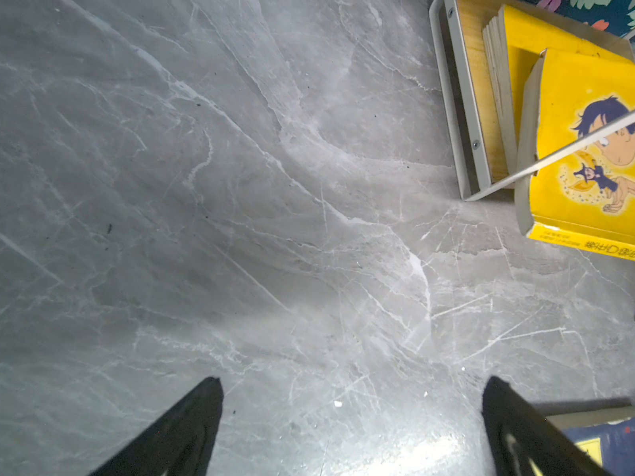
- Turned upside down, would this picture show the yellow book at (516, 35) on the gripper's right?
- No
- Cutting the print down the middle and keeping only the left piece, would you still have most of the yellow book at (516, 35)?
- No
